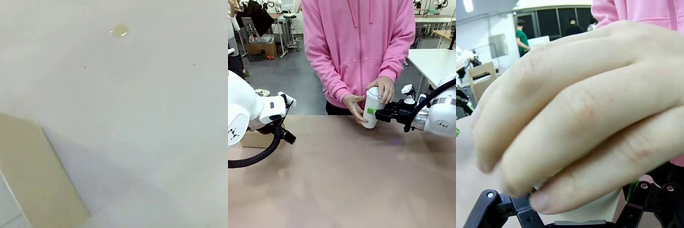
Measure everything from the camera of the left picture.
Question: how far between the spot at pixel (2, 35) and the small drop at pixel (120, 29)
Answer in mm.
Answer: 103mm.

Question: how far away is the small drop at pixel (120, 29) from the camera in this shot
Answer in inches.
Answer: 10.2in.

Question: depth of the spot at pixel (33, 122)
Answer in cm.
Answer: 24.8cm.

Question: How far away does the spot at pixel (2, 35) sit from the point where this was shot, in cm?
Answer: 28.2cm.

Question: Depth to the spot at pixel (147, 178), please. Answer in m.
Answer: 0.236m.

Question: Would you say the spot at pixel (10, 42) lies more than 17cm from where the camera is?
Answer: Yes.

